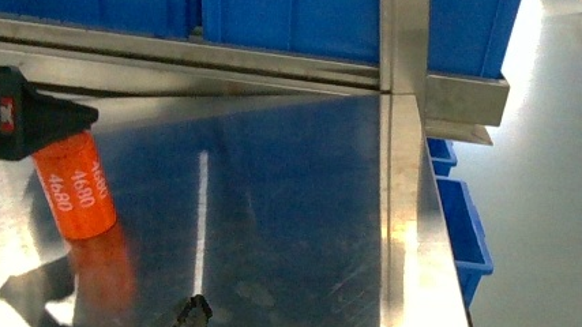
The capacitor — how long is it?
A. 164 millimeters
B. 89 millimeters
B.
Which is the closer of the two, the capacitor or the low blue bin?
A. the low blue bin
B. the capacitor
B.
